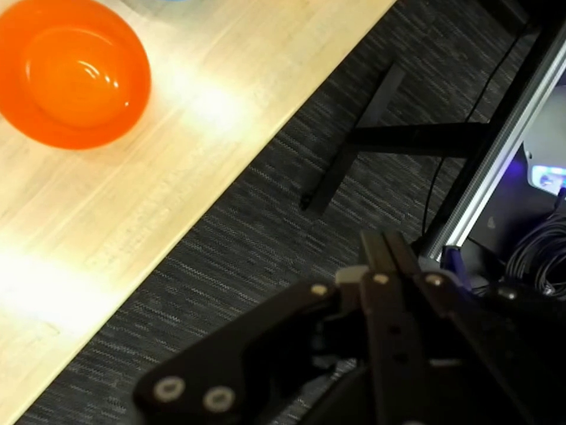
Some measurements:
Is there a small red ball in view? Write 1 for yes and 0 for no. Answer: 0
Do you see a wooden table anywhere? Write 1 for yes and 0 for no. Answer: 1
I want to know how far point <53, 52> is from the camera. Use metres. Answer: about 0.387 m
